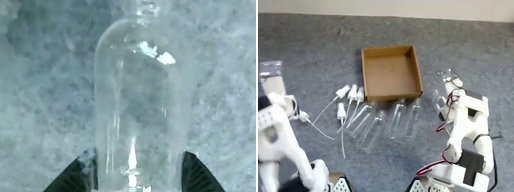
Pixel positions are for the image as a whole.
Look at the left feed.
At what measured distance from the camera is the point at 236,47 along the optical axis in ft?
0.408

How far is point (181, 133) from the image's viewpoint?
0.128 m

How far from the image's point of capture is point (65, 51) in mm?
124

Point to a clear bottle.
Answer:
[141, 89]

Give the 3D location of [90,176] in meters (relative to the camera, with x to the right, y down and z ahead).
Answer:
(-0.016, 0.033, 0.106)

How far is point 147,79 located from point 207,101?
36mm

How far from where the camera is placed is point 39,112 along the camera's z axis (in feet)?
0.432

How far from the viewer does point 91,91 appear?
0.128 m

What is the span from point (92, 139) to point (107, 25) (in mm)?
57

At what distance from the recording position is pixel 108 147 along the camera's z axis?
0.422 feet

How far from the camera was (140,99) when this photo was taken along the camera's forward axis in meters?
0.121

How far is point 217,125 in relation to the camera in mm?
134

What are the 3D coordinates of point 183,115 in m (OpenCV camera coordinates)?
(0.028, 0.010, 0.127)

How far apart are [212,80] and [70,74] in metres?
0.070

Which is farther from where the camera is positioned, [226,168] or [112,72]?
[226,168]

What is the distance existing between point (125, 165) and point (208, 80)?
0.060 m

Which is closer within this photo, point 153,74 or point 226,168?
point 153,74
